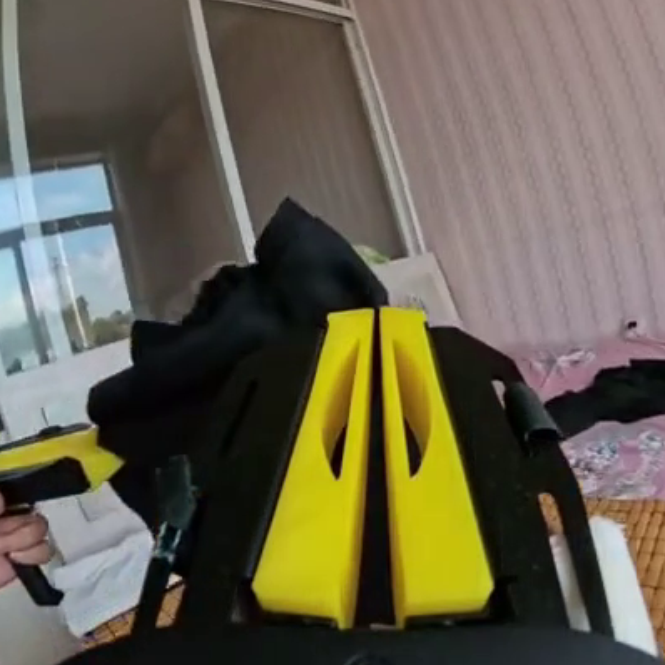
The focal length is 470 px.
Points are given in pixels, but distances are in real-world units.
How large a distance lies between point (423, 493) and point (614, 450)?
1.248 meters

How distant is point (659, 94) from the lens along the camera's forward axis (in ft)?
4.194

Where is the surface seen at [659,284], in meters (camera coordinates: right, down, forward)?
(1.248, -0.170, 1.516)

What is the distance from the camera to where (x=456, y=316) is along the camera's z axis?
7.274ft

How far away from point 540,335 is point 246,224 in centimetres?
134.9

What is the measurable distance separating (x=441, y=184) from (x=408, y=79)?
1.747 feet

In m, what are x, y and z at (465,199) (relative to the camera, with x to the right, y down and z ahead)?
(0.600, -0.600, 2.010)

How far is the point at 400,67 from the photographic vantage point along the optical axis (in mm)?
1995

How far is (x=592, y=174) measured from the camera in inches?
61.83

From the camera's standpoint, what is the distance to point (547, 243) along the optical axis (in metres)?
1.804

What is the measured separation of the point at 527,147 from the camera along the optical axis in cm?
172.2

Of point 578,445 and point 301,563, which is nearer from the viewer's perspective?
point 301,563

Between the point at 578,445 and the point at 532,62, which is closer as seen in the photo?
the point at 578,445

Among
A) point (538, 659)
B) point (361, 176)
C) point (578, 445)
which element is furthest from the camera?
point (361, 176)

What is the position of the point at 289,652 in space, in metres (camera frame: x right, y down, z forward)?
(-0.006, 0.038, 0.049)

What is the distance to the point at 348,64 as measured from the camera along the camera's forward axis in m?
2.089

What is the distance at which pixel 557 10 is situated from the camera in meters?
1.411

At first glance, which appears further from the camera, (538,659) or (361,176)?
(361,176)

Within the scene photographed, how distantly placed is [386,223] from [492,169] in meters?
0.581

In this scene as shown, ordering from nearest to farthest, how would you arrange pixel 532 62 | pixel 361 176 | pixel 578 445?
pixel 578 445
pixel 532 62
pixel 361 176

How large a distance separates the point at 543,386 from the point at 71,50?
2.010 meters

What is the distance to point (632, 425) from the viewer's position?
3.683 feet

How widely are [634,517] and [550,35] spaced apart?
1697 millimetres
